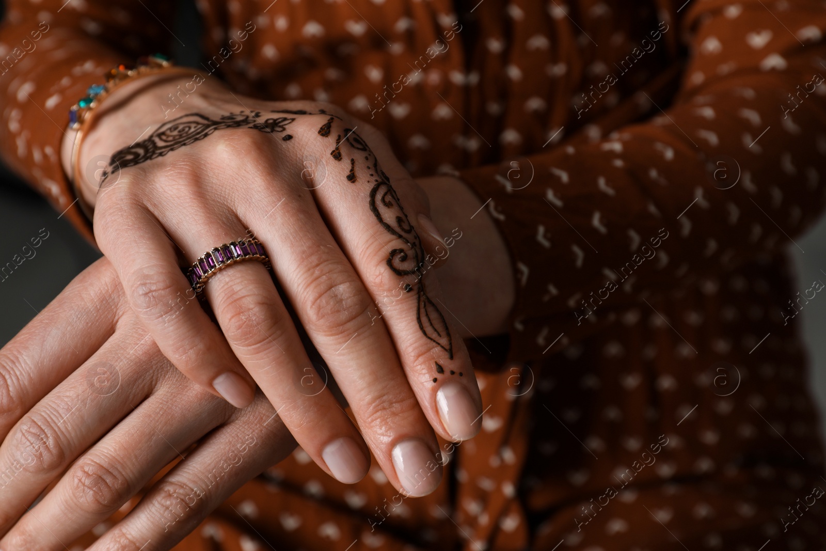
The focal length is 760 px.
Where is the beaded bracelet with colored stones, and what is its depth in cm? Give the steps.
Location: (98, 96)
Edges: (68, 174), (155, 53)
Apparent size = sqrt((155 - 68)^2 + (174 - 53)^2) = 149 px
True size: about 5.3 cm
Depth = focal length * true size / apparent size = 760 * 5.3 / 149 = 27.0 cm
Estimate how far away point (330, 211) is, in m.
0.218
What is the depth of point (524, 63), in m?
0.314
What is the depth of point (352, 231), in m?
0.215
